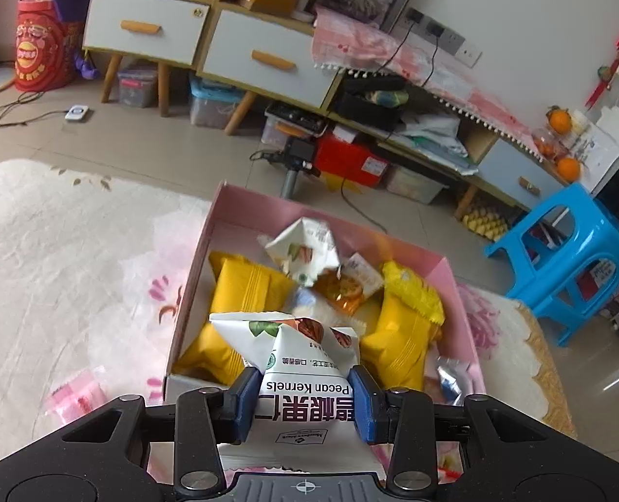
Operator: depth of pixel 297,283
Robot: ~11.5 inches
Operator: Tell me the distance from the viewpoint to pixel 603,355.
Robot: ~48.3 inches
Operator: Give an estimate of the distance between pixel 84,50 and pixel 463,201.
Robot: ~56.1 inches
